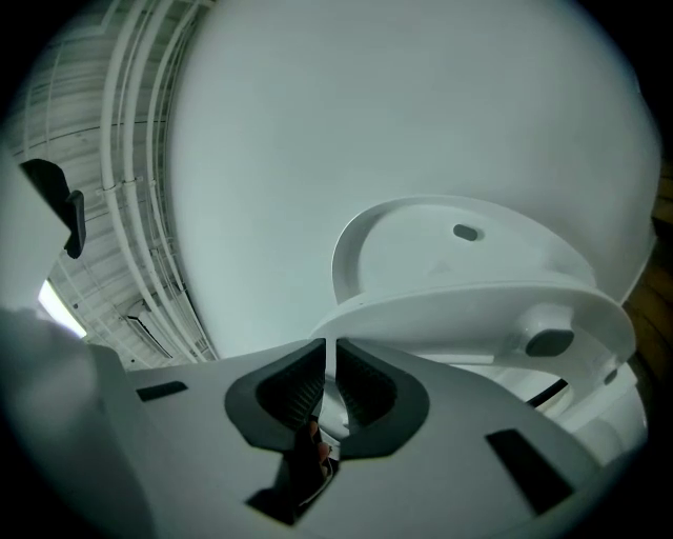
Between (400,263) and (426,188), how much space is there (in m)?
0.139

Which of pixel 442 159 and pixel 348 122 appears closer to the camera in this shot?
pixel 442 159

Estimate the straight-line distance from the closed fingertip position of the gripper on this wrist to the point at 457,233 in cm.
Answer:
24.5

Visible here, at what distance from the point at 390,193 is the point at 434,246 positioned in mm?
128

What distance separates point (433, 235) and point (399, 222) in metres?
0.061

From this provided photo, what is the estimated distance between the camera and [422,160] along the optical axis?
0.225m

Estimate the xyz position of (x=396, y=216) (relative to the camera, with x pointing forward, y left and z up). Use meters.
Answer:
(0.256, -0.106, 0.082)

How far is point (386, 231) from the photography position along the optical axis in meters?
0.271

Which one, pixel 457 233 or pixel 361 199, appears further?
pixel 361 199

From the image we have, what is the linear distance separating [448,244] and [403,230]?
7.7 cm

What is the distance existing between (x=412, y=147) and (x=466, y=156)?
9.2cm

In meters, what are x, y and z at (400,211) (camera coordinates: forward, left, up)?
(0.252, -0.110, 0.091)

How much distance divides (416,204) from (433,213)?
0.030 meters

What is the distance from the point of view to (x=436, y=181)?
0.224 m

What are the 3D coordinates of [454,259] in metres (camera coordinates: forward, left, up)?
(0.218, -0.190, 0.008)

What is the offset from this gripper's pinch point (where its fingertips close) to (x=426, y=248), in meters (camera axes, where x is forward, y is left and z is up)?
(0.134, -0.157, 0.079)

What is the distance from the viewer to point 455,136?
179 mm

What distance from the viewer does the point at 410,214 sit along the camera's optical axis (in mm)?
243

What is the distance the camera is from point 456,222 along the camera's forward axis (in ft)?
0.680

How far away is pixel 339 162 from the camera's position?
12.24 inches

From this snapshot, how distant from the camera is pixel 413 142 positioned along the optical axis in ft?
0.722

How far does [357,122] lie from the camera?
0.256 metres

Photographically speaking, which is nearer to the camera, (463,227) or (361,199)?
(463,227)
